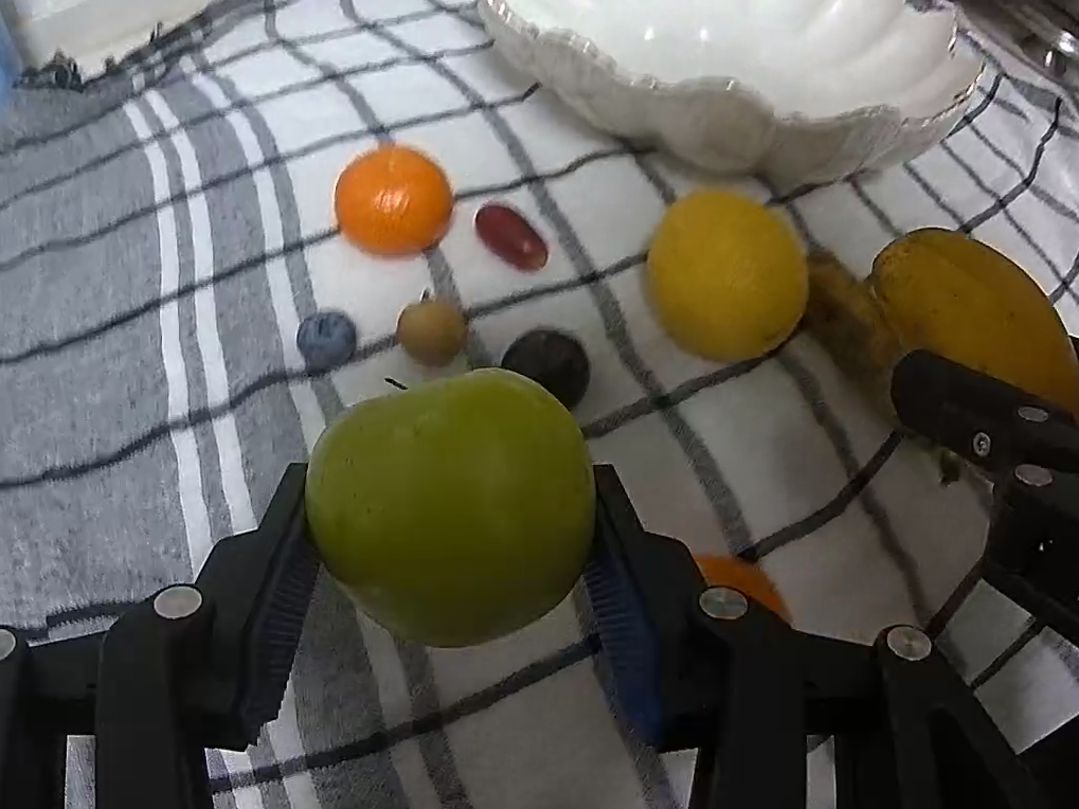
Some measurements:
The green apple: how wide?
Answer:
About 4.2 centimetres.
